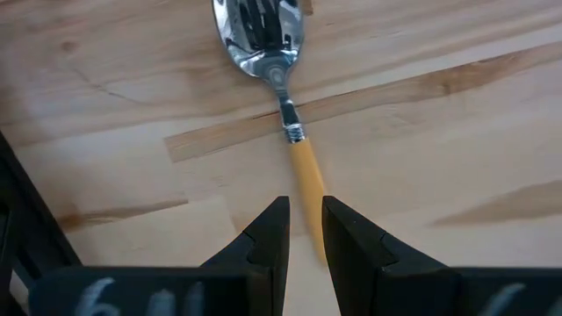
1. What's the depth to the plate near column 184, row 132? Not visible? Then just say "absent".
absent
2. Give the depth of the spoon near column 274, row 83 relative to the camera. Not visible? Then just say "absent".
16.0 cm
